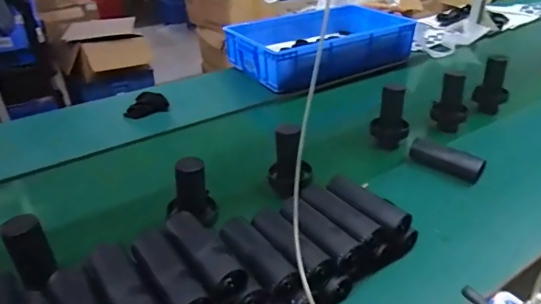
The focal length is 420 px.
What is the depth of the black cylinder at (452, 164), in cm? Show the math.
Edge pixels: (411, 145), (482, 173)
Physical size: about 17.8 cm
Apparent size = sqrt((482 - 411)^2 + (173 - 145)^2) = 76 px
Depth = focal length * physical size / apparent size = 420 * 17.8 / 76 = 98.4 cm
